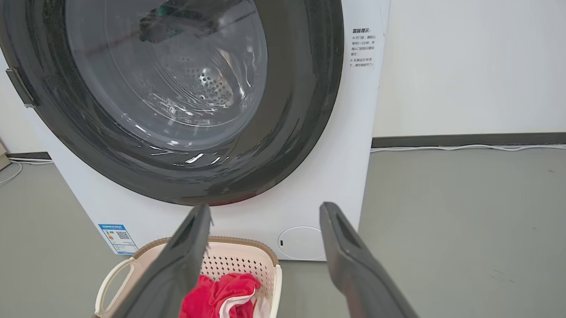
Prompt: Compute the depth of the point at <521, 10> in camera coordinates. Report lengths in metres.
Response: around 0.907 metres

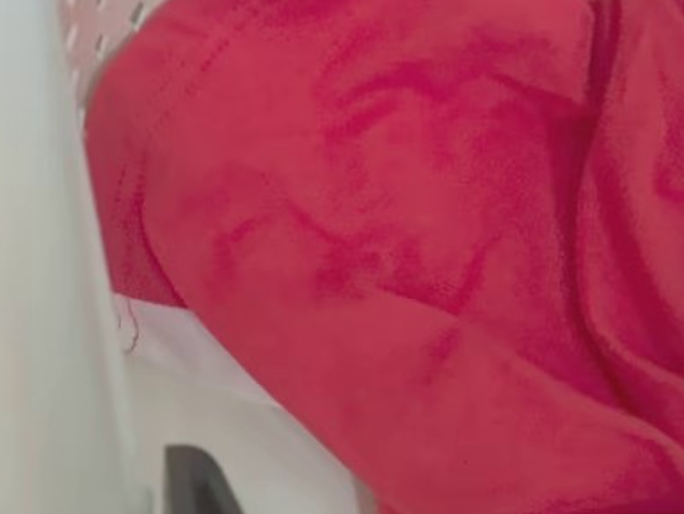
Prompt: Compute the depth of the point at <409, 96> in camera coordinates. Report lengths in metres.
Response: around 0.225 metres

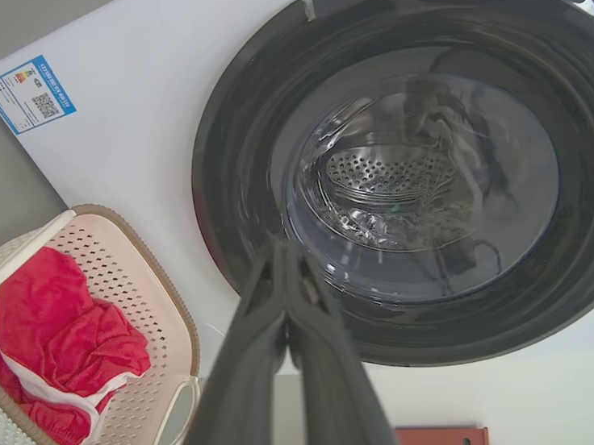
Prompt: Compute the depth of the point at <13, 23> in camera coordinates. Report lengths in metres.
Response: around 0.575 metres

